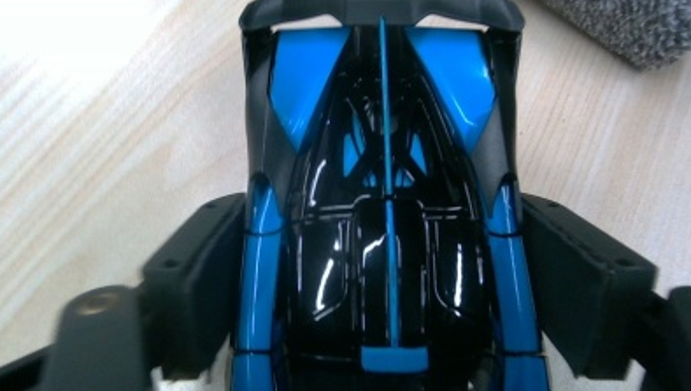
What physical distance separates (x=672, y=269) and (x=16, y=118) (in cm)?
20.4

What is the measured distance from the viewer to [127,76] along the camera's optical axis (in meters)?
0.125

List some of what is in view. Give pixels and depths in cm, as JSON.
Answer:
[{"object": "cloth", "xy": [634, 16], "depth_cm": 11.6}]

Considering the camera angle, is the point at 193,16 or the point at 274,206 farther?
the point at 193,16

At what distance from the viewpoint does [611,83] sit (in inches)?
5.07

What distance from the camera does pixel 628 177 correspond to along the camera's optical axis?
0.118 meters

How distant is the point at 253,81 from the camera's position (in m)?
0.084

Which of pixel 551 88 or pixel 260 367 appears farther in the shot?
pixel 551 88

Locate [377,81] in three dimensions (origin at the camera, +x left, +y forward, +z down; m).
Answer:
(-0.007, 0.081, -0.024)

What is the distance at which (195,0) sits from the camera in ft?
0.445

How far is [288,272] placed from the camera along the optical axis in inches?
2.99

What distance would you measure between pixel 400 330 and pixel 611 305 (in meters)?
0.035

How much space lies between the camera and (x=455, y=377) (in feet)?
0.238

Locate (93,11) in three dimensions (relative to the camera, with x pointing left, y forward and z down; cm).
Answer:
(9.1, 13.3, -6.7)

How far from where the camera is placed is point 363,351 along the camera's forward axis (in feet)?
0.231

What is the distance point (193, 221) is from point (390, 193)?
0.040m

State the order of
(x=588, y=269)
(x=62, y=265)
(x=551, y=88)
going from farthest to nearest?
1. (x=551, y=88)
2. (x=62, y=265)
3. (x=588, y=269)

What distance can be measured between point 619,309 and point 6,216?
152 mm
